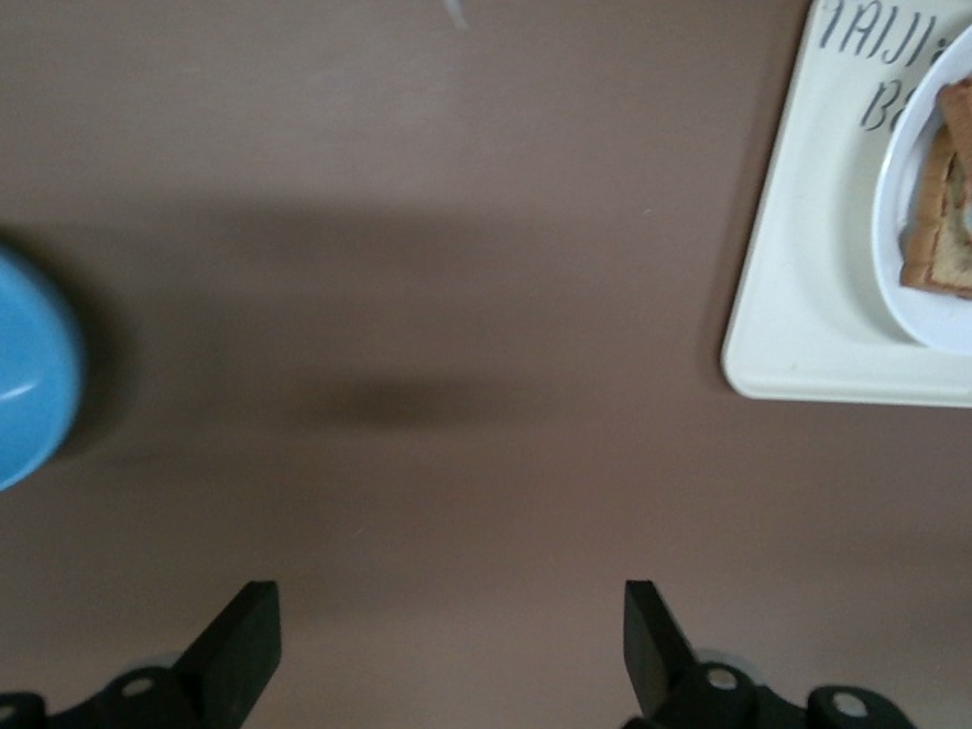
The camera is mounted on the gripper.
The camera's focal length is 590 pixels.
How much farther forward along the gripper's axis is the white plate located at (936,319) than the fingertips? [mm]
Around 264 mm forward.
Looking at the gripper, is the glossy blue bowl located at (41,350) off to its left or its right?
Left, no doubt.
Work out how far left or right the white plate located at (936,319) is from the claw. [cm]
Roughly 33.1 cm right for the white plate located at (936,319).
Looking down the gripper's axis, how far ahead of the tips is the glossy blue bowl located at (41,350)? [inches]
Approx. 5.2 in.
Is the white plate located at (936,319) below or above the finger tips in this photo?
The white plate located at (936,319) appears above the finger tips in the photo.
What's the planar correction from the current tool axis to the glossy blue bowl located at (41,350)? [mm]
To center the glossy blue bowl located at (41,350) on the tool axis, the gripper moves 214 mm left and 61 mm up.
